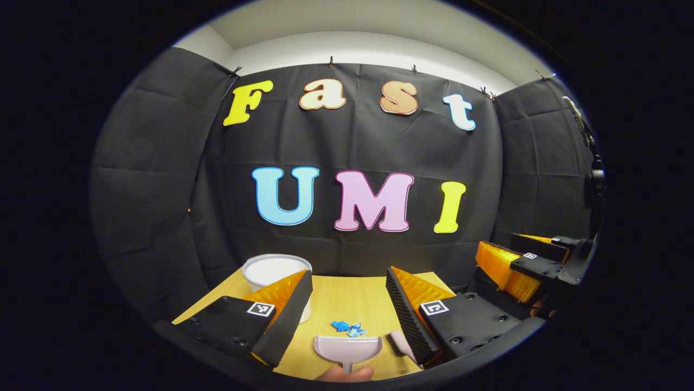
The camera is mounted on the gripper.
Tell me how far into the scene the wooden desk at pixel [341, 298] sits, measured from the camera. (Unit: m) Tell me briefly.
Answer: Somewhere near 0.528 metres.
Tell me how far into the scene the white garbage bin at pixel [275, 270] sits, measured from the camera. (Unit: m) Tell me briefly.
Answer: Somewhere near 0.462 metres.
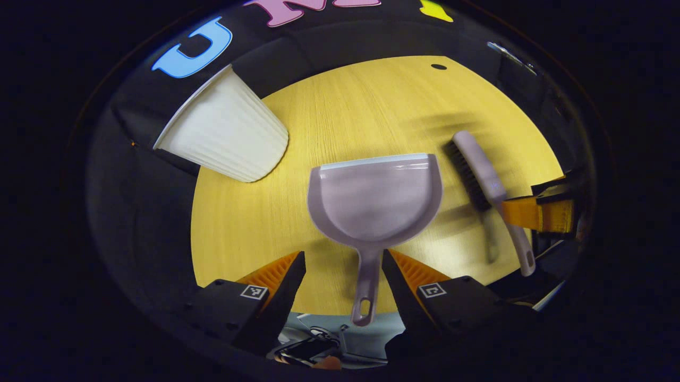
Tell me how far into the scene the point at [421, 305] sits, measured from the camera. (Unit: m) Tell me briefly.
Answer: Somewhere near 0.059 metres.
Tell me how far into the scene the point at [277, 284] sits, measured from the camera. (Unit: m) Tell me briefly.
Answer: Somewhere near 0.087 metres.
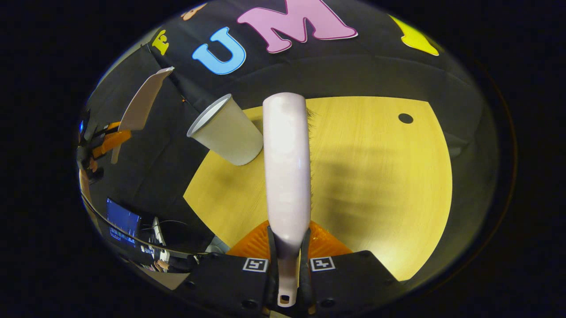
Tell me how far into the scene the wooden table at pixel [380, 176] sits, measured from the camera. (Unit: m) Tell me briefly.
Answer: Somewhere near 0.288 metres.
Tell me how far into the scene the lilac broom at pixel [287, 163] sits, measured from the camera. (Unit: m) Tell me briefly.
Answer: Somewhere near 0.100 metres.
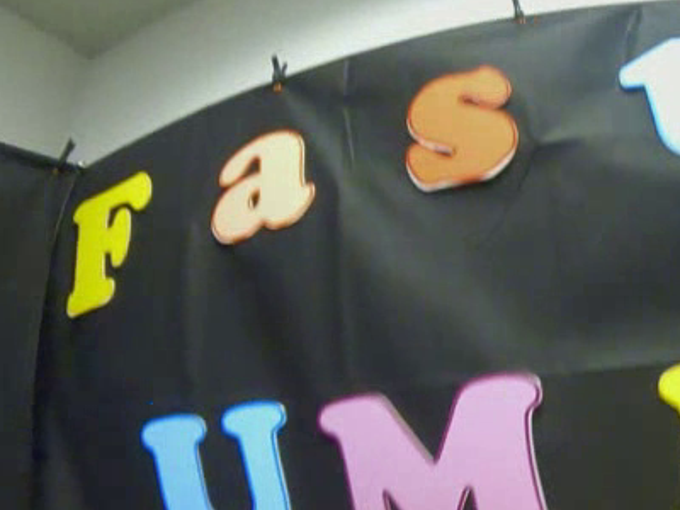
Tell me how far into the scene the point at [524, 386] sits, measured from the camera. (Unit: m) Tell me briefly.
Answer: Somewhere near 0.678 metres.
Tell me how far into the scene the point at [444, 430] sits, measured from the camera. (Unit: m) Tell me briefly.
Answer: Somewhere near 0.711 metres.
